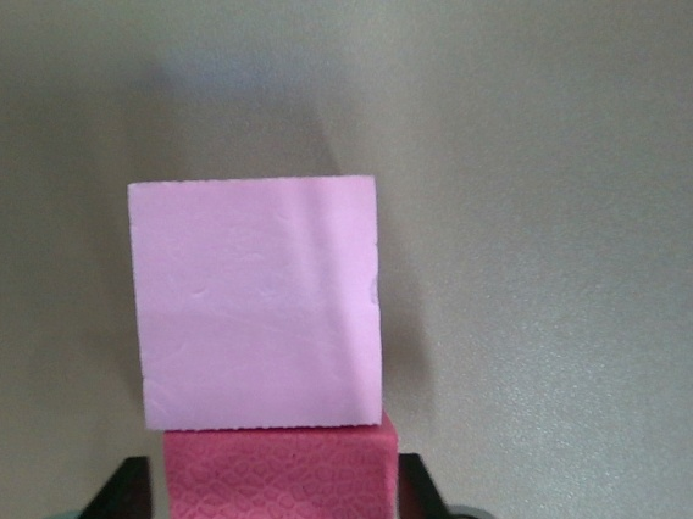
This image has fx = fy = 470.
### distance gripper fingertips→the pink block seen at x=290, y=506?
From the end effector fingertips to the pink block seen at x=290, y=506 it is 43 millimetres.

